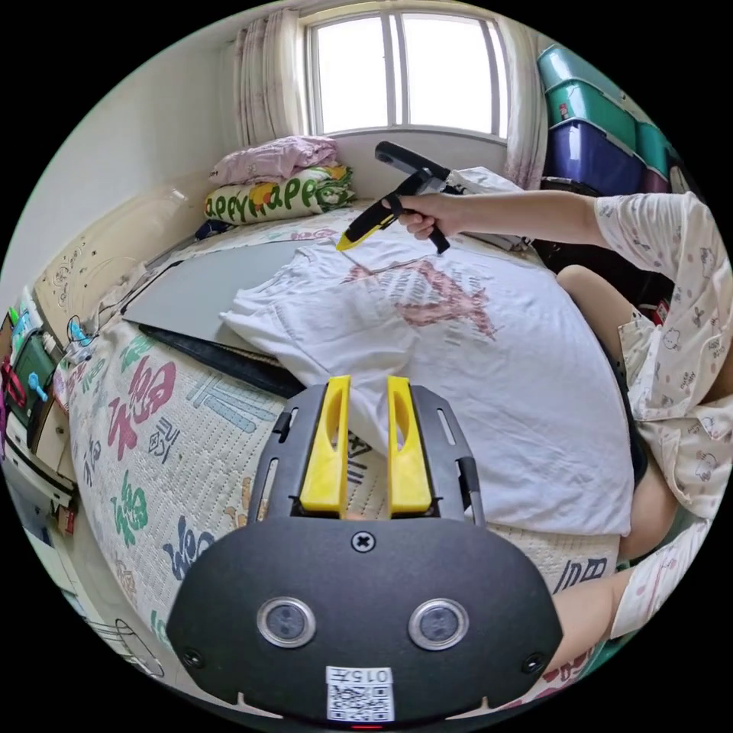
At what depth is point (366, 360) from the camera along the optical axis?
34.9 cm

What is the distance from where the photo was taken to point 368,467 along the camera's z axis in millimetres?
256

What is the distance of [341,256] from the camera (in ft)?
2.03

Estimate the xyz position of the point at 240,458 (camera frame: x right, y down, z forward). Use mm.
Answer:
(-184, 118, 261)

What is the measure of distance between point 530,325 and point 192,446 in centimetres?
68.6

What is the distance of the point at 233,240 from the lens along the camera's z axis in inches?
43.08

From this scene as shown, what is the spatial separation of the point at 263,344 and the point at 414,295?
0.33 m

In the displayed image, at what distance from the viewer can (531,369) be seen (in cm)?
31.5

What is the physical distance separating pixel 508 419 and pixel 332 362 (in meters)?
0.28

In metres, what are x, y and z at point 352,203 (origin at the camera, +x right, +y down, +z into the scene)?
(-0.168, -1.576, 1.619)

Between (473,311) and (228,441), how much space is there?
0.51 meters

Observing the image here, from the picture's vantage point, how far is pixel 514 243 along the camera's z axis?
0.75 meters

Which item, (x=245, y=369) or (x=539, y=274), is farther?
(x=539, y=274)

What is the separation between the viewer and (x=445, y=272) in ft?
1.70

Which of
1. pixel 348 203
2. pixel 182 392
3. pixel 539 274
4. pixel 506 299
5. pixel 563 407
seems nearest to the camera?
pixel 563 407

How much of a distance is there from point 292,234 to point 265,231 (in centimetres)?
40.3

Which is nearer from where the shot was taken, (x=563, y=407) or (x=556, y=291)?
(x=563, y=407)

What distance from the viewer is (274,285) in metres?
0.54

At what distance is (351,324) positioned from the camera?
1.338 ft

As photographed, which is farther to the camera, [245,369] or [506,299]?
[506,299]

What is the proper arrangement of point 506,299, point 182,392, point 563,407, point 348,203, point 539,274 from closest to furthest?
point 563,407
point 182,392
point 506,299
point 539,274
point 348,203

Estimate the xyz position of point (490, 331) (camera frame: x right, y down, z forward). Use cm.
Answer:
(23.1, -8.3, 37.6)

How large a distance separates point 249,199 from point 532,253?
2.02 m
